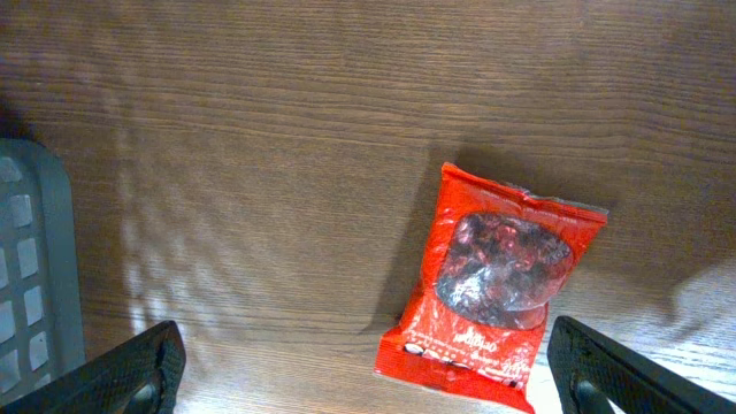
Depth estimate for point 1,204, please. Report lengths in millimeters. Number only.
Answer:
240
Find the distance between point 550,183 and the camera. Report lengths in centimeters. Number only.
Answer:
26.6
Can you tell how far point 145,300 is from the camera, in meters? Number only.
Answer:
0.319
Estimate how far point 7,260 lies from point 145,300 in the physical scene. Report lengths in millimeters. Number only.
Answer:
99
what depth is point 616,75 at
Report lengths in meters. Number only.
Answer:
0.248
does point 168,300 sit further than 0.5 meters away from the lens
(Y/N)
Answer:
N.
